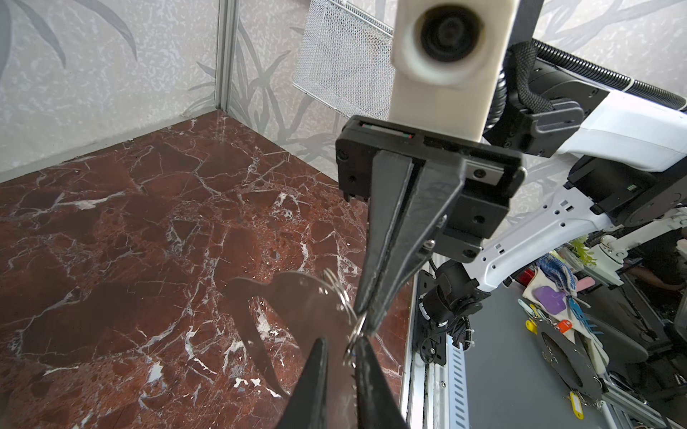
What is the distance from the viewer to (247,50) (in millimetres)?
683

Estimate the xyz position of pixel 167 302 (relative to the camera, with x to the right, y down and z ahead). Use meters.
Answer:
(-0.257, 0.124, 0.356)

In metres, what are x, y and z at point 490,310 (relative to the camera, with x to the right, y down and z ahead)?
(0.383, 0.234, 0.624)

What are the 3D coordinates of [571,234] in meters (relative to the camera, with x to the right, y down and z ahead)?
(0.328, 0.028, 0.345)

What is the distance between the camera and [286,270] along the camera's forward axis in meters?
0.469

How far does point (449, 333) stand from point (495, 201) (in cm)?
47.8

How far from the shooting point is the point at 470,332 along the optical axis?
0.539 metres

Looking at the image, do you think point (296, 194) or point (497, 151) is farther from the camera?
point (296, 194)

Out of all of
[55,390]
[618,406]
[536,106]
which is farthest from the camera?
[618,406]

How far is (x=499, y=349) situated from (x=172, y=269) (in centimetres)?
68.6

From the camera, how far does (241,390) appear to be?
32.4 centimetres

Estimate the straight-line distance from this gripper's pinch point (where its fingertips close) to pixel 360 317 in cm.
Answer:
1.5

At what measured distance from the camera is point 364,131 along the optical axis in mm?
141

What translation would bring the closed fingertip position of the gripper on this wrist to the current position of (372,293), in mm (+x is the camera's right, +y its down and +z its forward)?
(14, -19, 10)

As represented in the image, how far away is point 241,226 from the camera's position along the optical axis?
493 mm

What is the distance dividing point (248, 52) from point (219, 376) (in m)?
0.737

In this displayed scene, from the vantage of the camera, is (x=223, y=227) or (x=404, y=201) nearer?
(x=404, y=201)

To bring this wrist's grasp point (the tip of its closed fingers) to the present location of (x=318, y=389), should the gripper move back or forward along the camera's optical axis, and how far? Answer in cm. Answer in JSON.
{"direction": "back", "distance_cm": 2.6}

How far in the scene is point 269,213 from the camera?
1.788 ft

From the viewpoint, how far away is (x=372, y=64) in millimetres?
578

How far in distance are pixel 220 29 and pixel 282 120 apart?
261mm

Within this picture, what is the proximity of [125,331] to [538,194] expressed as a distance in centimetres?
88.6

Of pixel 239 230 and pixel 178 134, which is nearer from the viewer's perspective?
pixel 239 230

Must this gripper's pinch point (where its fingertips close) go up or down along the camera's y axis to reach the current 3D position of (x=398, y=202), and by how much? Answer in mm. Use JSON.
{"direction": "up", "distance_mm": 56}

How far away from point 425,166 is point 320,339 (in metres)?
0.087

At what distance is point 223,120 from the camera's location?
0.713 m

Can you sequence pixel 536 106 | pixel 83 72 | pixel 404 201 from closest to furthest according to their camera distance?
1. pixel 404 201
2. pixel 536 106
3. pixel 83 72
